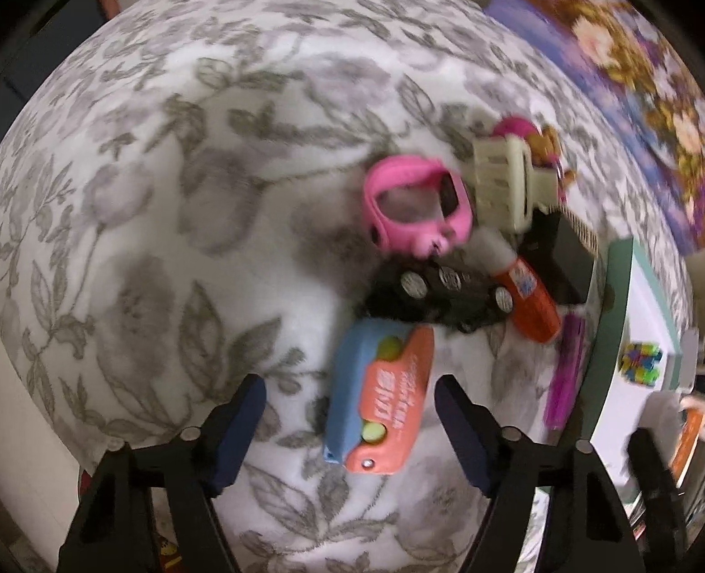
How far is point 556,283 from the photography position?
13.5cm

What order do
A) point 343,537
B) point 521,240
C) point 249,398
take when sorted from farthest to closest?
point 521,240 → point 343,537 → point 249,398

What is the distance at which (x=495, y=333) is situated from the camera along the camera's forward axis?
0.14 meters

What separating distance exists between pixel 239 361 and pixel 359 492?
0.305 ft

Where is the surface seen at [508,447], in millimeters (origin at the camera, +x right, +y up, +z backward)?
(47, -47, -63)

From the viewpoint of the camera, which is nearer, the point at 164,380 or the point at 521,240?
the point at 164,380

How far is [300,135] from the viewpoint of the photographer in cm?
13.8

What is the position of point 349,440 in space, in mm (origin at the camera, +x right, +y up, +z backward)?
(-1, -64, -104)

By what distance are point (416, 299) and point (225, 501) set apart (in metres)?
0.14

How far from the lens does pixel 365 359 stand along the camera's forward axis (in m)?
0.11

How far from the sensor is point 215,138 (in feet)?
0.43

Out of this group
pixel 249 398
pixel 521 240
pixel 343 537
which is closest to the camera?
pixel 249 398

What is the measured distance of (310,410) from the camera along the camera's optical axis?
12.1 centimetres

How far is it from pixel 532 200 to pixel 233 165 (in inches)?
6.75

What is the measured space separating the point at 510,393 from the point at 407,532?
107 millimetres

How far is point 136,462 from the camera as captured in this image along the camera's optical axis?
50 mm

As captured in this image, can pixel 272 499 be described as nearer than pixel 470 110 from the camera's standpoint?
Yes

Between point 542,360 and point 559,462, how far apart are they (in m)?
0.11

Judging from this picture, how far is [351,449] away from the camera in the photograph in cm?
10.4

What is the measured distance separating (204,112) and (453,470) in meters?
0.26

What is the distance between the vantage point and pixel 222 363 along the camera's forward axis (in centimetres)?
11.7

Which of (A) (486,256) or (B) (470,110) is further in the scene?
(B) (470,110)

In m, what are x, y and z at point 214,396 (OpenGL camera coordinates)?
(-0.066, -0.052, -0.114)
